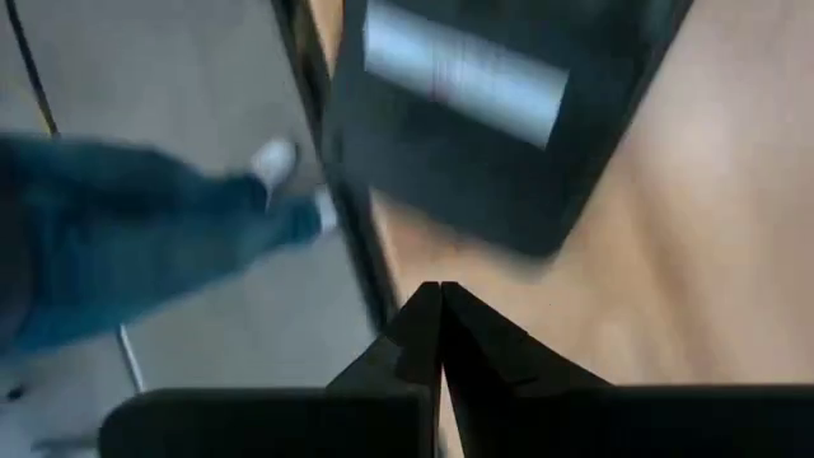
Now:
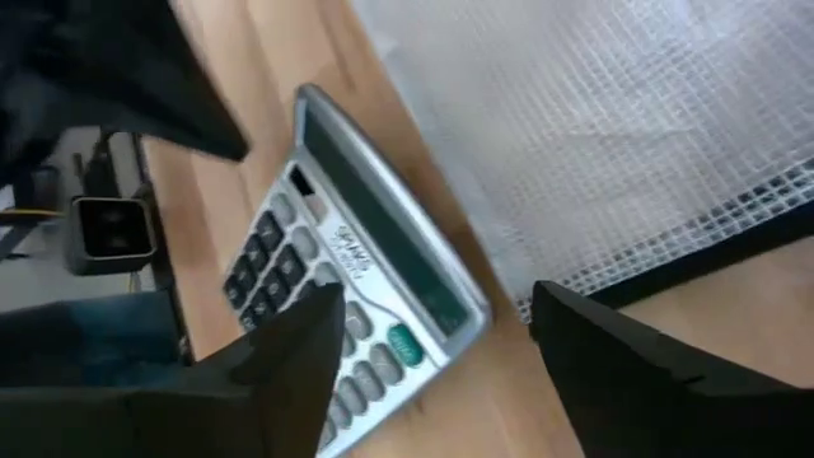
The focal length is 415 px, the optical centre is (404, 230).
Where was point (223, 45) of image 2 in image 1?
out of view
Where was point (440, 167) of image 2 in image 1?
out of view
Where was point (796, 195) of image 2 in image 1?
out of view
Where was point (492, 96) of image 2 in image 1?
out of view
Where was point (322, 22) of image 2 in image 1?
out of view
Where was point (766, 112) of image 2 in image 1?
out of view
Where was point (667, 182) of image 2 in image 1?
out of view
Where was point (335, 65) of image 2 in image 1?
out of view
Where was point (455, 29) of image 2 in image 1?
out of view
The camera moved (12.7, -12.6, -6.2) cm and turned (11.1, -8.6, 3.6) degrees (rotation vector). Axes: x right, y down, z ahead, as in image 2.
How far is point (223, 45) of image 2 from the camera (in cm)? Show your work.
In image 1: out of view, so can't triangulate
Depth by eye: about 25.8 cm
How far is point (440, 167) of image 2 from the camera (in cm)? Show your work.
In image 1: out of view, so can't triangulate
Depth by eye: about 18.0 cm
